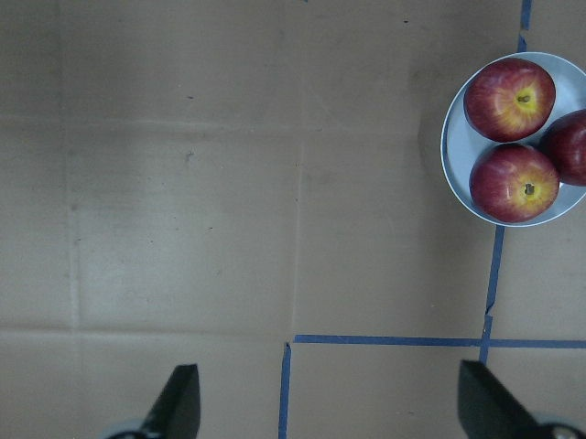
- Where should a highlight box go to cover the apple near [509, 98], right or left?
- right
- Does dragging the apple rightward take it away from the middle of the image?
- yes
